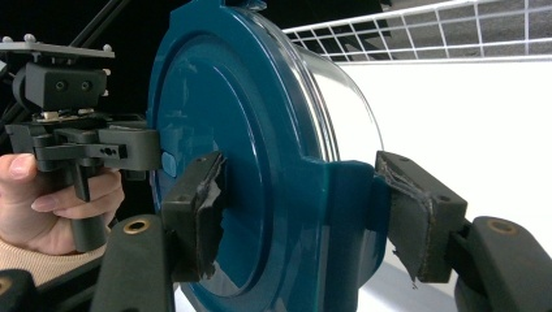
From this vantage point, how far off is the spot at x=151, y=42?
A: 101 centimeters
B: 959 centimeters
C: 454 centimeters
D: 215 centimeters
A
Is it more than 51 centimeters from the camera to the spot at x=34, y=251?
A: No
B: Yes
A
distance camera the spot at x=26, y=154
A: 11 centimeters
B: 18 centimeters
B
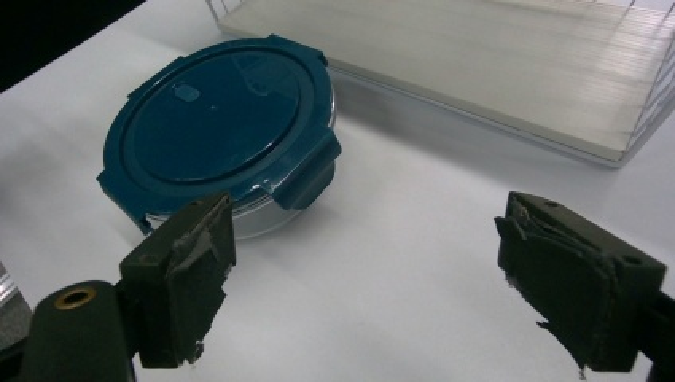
From this vantage point, how far off is the spot at x=223, y=218?
A: 38 centimeters
B: 78 centimeters
C: 19 centimeters
D: 9 centimeters
D
Is it more than 3 centimeters from the camera to the spot at x=564, y=261?
A: Yes
B: No
A
distance camera the spot at x=159, y=242
A: 27 centimeters
B: 11 centimeters
C: 17 centimeters
D: 7 centimeters
D
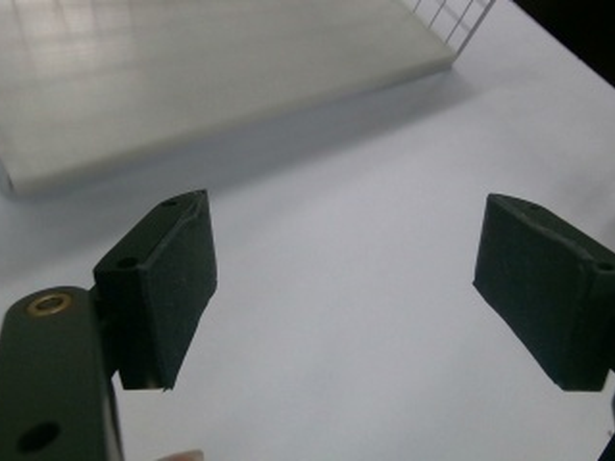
From this vantage point, how far off is the spot at x=412, y=241?
A: 15 centimeters
B: 28 centimeters
B
Is it more than 60 centimeters from the camera to the spot at x=456, y=260?
A: No
B: Yes
A
distance camera the spot at x=254, y=285
A: 23 centimeters
B: 108 centimeters
C: 232 centimeters
D: 50 centimeters
A
